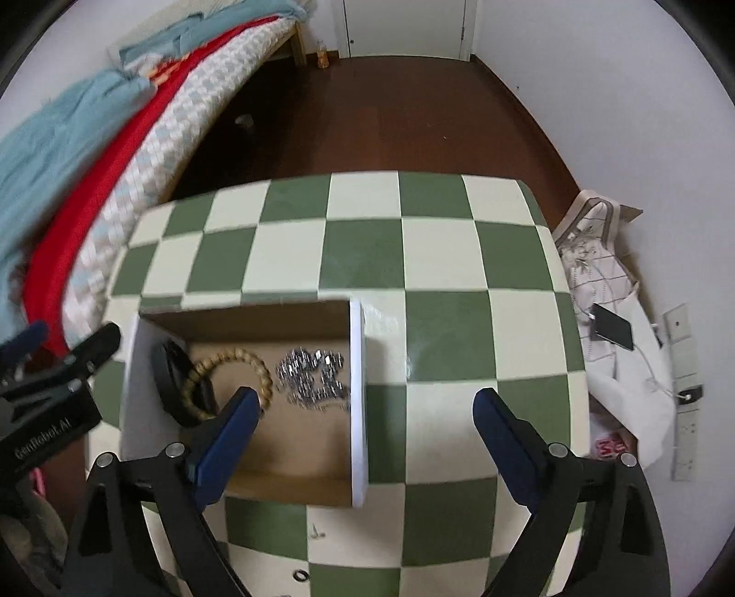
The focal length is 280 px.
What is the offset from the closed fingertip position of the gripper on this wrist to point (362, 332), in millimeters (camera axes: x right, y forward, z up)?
(-3, 31, 25)

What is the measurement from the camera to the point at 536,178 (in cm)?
87.2

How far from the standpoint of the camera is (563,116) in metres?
0.692

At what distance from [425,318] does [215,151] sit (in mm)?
1310

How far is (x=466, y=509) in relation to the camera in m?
0.171

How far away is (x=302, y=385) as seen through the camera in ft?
0.699

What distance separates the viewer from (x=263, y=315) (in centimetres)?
18.0

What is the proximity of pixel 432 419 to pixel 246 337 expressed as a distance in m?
0.161

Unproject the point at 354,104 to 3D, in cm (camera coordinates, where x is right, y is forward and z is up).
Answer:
(-5.1, 107.8, 97.8)

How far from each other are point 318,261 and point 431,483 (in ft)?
0.695

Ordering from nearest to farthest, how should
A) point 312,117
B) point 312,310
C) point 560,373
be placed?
point 312,310, point 560,373, point 312,117

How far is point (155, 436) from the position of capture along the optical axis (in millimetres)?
165

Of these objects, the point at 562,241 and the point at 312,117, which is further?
the point at 312,117

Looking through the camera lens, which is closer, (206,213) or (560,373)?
(560,373)

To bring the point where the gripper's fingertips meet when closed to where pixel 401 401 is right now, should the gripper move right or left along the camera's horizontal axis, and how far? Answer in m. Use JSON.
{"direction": "right", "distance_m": 0.026}

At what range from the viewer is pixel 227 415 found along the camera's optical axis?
0.082 meters

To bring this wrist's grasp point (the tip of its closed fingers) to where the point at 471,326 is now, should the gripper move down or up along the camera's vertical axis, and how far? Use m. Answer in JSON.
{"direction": "up", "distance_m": 0.024}

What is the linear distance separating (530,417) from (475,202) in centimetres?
21.9

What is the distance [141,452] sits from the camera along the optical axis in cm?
14.4

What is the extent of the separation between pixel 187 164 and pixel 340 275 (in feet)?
1.757

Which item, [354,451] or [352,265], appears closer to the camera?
[354,451]

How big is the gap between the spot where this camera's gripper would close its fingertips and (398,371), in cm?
9.0

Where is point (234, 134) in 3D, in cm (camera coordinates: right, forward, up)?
(-62.5, 105.6, 84.7)

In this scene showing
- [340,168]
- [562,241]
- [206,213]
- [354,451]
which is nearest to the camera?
[354,451]

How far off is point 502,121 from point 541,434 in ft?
4.620

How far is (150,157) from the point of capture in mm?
370

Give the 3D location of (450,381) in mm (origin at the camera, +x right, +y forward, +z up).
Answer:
(66, 210, -54)
